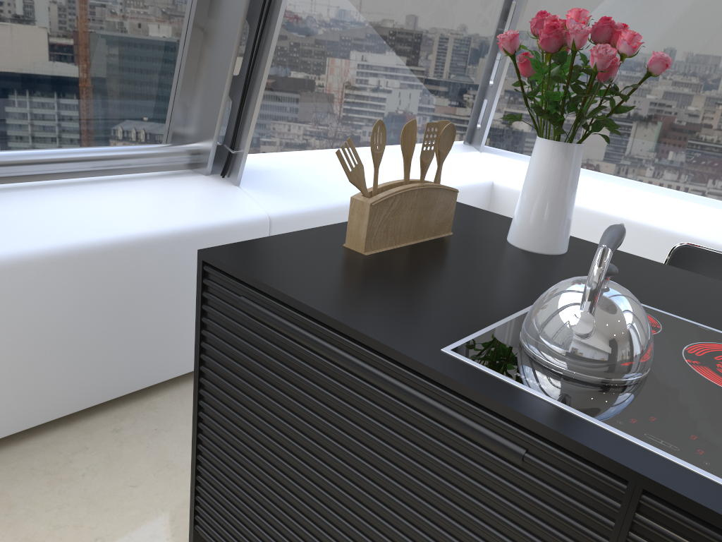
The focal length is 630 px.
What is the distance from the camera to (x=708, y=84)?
315cm

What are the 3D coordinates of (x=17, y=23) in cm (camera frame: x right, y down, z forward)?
(-105, -76, 192)

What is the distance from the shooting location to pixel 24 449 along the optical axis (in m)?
1.95

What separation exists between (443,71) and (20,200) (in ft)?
8.04

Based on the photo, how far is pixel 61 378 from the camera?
2.00 meters

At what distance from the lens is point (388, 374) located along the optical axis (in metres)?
1.05

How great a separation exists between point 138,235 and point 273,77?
1071 mm

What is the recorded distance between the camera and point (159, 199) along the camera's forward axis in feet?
7.44

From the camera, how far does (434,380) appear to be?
978mm

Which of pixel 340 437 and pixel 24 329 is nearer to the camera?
pixel 340 437

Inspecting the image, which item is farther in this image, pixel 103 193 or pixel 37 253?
pixel 103 193

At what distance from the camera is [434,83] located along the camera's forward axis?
363cm

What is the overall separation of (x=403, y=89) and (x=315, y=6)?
89 centimetres

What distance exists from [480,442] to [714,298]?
0.84m

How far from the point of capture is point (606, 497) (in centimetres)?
83

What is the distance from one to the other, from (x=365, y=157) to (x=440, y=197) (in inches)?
70.2

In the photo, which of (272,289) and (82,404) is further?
(82,404)

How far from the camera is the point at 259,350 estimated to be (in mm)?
1280

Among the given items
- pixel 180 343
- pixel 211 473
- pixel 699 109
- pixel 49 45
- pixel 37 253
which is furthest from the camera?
pixel 699 109

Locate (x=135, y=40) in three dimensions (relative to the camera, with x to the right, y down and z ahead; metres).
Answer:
(-0.80, -0.82, 2.22)

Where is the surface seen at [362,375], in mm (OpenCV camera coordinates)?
(2, 181, 1086)

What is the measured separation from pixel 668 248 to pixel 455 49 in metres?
1.59

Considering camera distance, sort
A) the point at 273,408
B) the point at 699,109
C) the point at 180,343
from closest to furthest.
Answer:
1. the point at 273,408
2. the point at 180,343
3. the point at 699,109
